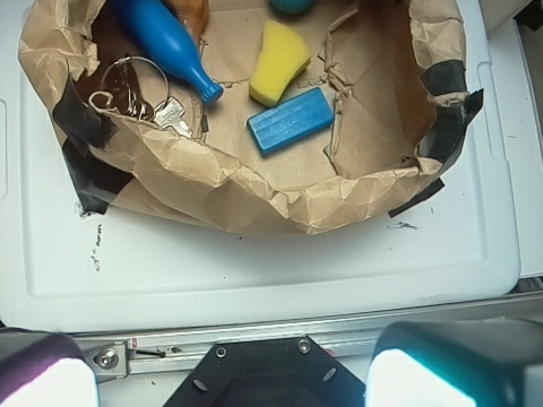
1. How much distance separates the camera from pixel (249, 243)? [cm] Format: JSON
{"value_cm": 31.9}
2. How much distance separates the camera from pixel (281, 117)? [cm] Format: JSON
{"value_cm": 31.2}
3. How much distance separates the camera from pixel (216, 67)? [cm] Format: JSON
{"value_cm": 32.5}
